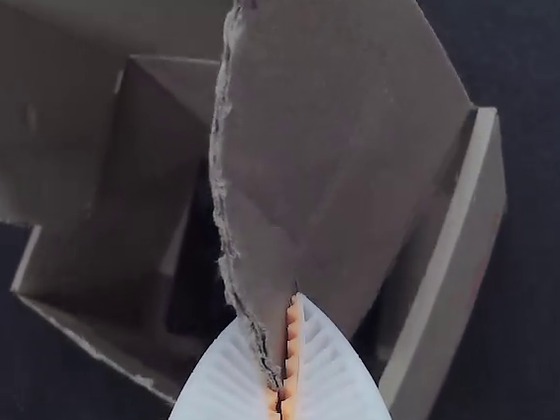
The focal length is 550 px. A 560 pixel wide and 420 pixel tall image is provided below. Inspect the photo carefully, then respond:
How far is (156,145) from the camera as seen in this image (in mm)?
274

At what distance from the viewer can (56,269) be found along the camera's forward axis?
235mm

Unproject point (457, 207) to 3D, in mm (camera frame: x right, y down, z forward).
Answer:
(53, -1, 156)

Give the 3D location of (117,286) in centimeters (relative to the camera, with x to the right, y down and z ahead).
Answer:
(-8.4, 4.0, 27.2)

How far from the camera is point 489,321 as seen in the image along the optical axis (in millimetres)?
221

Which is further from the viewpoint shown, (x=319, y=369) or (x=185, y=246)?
(x=185, y=246)

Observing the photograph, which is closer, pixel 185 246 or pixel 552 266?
pixel 552 266

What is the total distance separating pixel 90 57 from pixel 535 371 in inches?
9.48

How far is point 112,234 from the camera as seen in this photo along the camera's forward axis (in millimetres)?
262

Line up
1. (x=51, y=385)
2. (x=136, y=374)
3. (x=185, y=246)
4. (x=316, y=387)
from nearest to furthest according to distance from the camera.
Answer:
1. (x=316, y=387)
2. (x=136, y=374)
3. (x=185, y=246)
4. (x=51, y=385)

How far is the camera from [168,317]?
25.4 centimetres

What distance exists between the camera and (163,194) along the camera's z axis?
11.35 inches

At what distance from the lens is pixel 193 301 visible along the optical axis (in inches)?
10.25

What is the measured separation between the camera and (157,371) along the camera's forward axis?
0.677 ft

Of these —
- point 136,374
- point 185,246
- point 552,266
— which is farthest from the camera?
point 185,246

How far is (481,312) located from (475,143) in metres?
0.09

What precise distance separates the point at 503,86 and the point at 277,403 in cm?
21.6

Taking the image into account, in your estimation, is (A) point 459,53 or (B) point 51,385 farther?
(B) point 51,385

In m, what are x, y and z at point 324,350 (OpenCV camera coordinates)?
(0.010, 0.032, 0.122)

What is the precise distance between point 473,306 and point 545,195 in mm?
64

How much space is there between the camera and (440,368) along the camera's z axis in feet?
0.63

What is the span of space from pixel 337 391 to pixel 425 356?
0.184 ft
